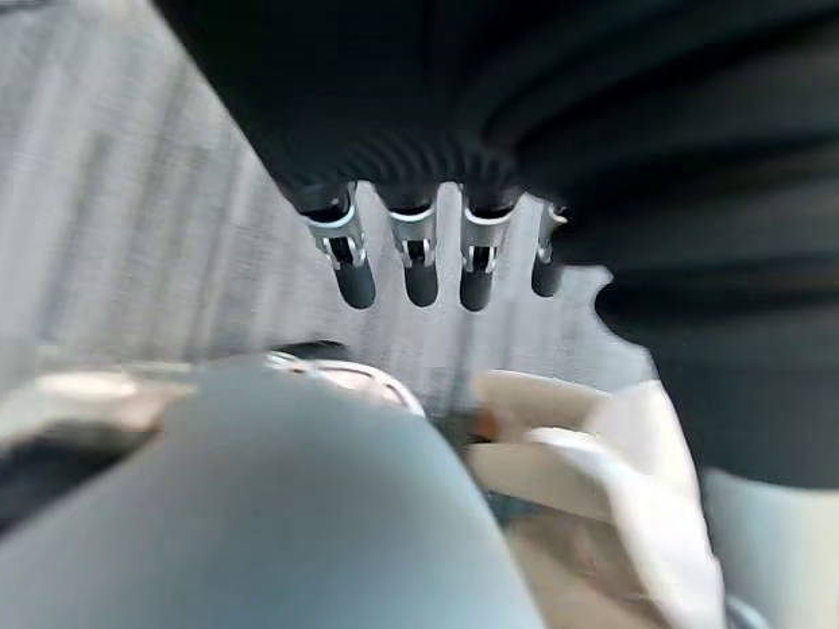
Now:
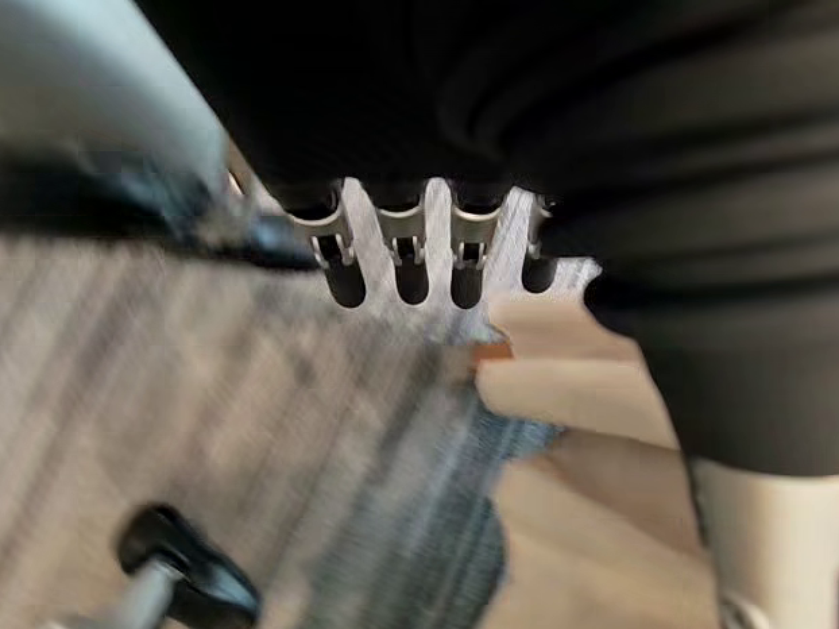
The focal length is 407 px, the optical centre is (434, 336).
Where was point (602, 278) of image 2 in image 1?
on the gripper
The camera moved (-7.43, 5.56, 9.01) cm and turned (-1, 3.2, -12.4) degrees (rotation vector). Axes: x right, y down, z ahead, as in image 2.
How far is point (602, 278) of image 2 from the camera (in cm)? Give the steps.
Same point in image 1: it moves with the camera, so can't triangulate
Depth ≈ 7.3 cm
